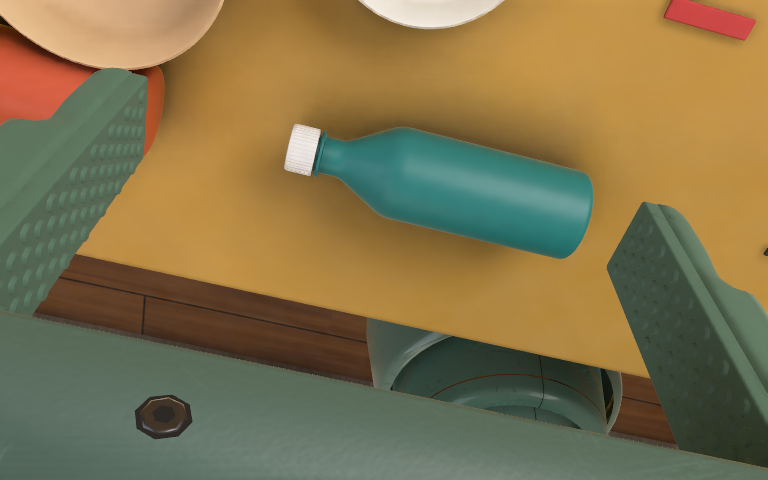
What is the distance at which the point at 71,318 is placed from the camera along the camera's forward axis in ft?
4.97

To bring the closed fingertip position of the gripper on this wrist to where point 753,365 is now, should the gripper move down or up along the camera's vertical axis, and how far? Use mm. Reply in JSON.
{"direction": "down", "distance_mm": 34}

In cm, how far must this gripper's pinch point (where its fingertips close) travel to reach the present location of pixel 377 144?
23.6

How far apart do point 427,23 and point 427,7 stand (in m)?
0.01

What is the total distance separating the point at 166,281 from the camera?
1.45m

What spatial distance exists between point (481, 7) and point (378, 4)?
53 mm

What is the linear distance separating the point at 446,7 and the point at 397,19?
0.092 feet

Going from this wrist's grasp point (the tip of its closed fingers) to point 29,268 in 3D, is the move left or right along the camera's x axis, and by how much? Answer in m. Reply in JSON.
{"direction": "left", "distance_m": 0.056}

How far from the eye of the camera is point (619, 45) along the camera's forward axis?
383 mm

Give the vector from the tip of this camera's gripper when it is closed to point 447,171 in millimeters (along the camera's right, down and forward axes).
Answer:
(33, -25, 227)

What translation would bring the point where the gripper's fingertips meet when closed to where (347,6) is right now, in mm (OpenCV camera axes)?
(-23, -117, 223)

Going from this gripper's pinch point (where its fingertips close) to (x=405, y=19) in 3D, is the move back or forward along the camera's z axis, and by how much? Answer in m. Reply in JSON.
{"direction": "forward", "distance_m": 0.197}

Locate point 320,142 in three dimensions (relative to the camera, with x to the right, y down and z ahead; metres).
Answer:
(-0.037, -0.056, 0.389)

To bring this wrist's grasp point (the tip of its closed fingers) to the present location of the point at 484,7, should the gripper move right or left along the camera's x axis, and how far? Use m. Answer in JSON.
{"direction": "right", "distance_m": 0.049}

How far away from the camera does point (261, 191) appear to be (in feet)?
1.46

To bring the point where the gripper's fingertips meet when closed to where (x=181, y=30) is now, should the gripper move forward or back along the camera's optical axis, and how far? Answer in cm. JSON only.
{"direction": "forward", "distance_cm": 20.3}

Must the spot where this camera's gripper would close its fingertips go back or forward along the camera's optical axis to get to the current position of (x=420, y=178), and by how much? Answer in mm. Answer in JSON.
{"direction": "forward", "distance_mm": 225}

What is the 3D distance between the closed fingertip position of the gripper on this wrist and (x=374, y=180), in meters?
0.23

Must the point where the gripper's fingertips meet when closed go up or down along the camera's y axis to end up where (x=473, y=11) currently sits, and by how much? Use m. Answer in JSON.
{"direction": "up", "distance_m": 0.104}

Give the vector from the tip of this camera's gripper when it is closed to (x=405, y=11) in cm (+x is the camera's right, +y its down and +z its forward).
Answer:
(0.9, -10.6, 20.1)
